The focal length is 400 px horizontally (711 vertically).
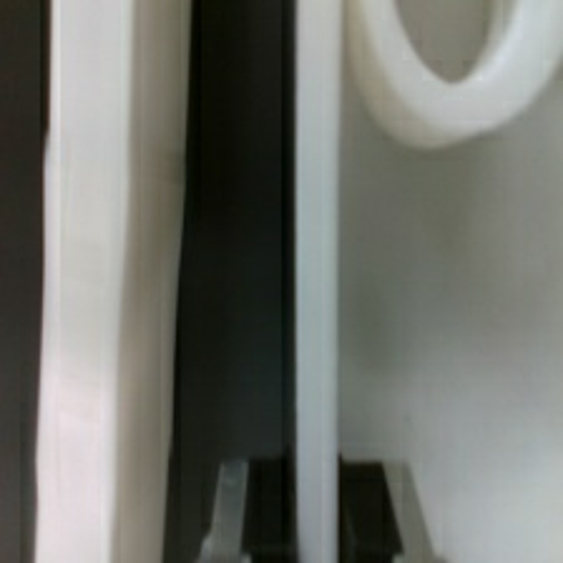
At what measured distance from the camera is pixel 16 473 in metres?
0.138

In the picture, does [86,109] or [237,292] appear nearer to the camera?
[86,109]

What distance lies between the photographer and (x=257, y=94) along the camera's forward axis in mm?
114

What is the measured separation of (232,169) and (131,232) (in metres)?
0.033

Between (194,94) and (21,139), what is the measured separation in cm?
6.0

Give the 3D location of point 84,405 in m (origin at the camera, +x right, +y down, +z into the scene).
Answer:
(-0.049, 0.018, 0.098)

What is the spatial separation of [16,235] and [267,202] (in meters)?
0.085

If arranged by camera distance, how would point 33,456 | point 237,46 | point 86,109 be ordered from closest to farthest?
point 86,109
point 237,46
point 33,456

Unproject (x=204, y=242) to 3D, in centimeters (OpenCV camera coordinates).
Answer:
(-2.5, -0.6, 12.1)

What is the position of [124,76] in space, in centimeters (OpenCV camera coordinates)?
(-3.7, -2.6, 9.2)

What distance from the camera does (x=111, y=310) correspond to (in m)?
0.095

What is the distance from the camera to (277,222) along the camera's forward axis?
0.116 metres

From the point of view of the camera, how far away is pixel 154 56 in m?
0.101

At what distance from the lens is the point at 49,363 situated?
98 millimetres

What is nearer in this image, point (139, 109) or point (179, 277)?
point (139, 109)

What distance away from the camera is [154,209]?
0.106 meters

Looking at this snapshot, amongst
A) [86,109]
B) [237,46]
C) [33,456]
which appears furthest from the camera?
[33,456]

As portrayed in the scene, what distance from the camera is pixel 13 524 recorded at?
14.0 cm

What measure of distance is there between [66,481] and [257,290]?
57mm

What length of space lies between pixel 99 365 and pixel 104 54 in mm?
41

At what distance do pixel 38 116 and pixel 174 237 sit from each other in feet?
0.169

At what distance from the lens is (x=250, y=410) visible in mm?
121

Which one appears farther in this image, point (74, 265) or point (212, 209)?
point (212, 209)
